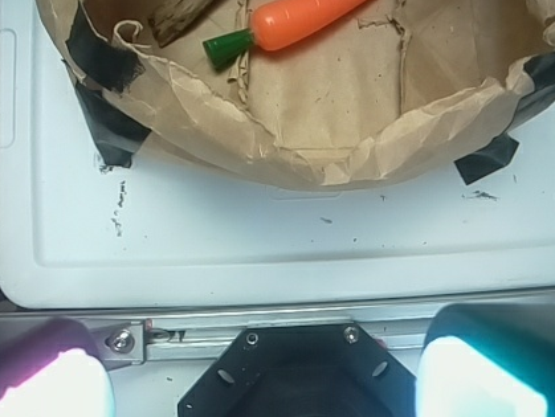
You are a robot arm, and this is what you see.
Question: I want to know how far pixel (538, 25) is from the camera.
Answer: 20.8 centimeters.

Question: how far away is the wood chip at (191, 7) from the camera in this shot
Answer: 27.4 centimeters.

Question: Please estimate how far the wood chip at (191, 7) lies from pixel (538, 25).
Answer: 19.9 centimeters.

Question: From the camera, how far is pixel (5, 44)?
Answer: 28.3 centimeters.

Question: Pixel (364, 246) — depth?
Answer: 28.8 centimeters.

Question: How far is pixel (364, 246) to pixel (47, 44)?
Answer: 25.7 centimeters.

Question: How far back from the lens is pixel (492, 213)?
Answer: 29.2 centimeters.

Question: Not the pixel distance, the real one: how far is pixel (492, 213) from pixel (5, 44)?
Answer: 35.2 centimeters.

